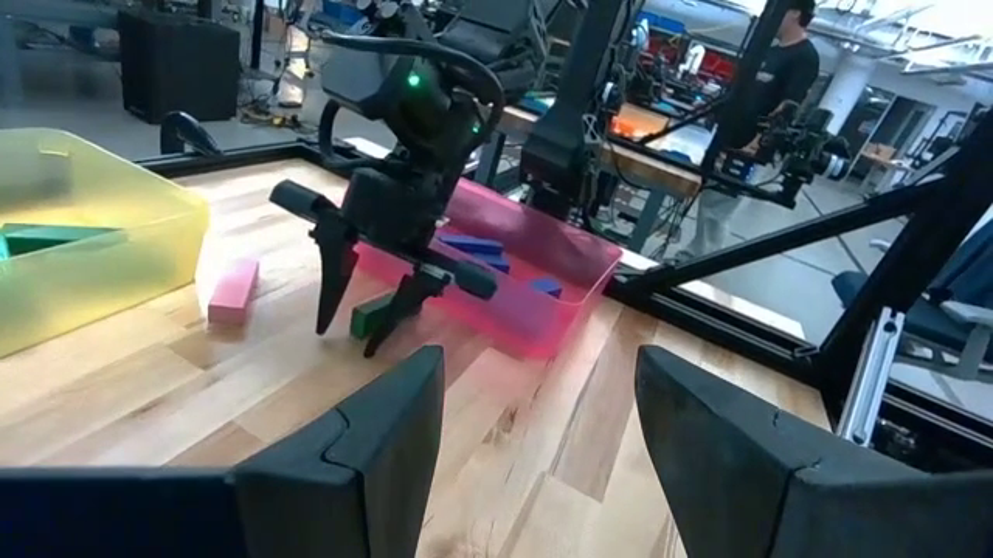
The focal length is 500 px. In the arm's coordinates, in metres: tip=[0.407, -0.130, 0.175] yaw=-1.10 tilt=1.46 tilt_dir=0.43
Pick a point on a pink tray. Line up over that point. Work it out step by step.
Pink tray: pixel (534, 303)
Where the gripper would land: below the picture
Offset right in the picture ≈ 0.058 m
Offset up in the picture ≈ 0.284 m
Picture right, in the arm's axes = (cos(yaw), sin(yaw)) = (cos(-1.10), sin(-1.10)) = (0.454, -0.891)
Picture up, in the arm's axes = (-sin(yaw), cos(yaw)) = (0.891, 0.454)
Move = offset right × picture right + offset up × picture up = 0.058 × (0.454, -0.891) + 0.284 × (0.891, 0.454) = (0.279, 0.077) m
Goal = tip + move = (0.407, -0.130) + (0.279, 0.077) = (0.686, -0.053) m
Distance to move = √(0.279² + 0.077²) = 0.289 m
Already lined up (within 0.02 m)? 0.289 ≥ 0.02, so no
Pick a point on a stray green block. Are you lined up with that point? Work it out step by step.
Stray green block: pixel (370, 320)
Where the gripper would land: below the picture
Offset right in the picture ≈ -0.069 m
Offset up in the picture ≈ 0.259 m
Picture right, in the arm's axes = (cos(yaw), sin(yaw)) = (cos(-1.10), sin(-1.10)) = (0.454, -0.891)
Picture up, in the arm's axes = (-sin(yaw), cos(yaw)) = (0.891, 0.454)
Move = offset right × picture right + offset up × picture up = -0.069 × (0.454, -0.891) + 0.259 × (0.891, 0.454) = (0.199, 0.179) m
Goal = tip + move = (0.407, -0.130) + (0.199, 0.179) = (0.606, 0.049) m
Distance to move = √(0.199² + 0.179²) = 0.268 m
Lined up (within 0.02 m)? 0.268 ≥ 0.02, so no
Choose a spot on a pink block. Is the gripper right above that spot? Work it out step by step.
Pink block: pixel (233, 290)
Where the gripper would land: below the picture
Offset right in the picture ≈ -0.176 m
Offset up in the picture ≈ 0.258 m
Picture right, in the arm's axes = (cos(yaw), sin(yaw)) = (cos(-1.10), sin(-1.10)) = (0.454, -0.891)
Picture up, in the arm's axes = (-sin(yaw), cos(yaw)) = (0.891, 0.454)
Move = offset right × picture right + offset up × picture up = -0.176 × (0.454, -0.891) + 0.258 × (0.891, 0.454) = (0.150, 0.274) m
Goal = tip + move = (0.407, -0.130) + (0.150, 0.274) = (0.557, 0.144) m
Distance to move = √(0.150² + 0.274²) = 0.312 m
Lined up (within 0.02 m)? 0.312 ≥ 0.02, so no
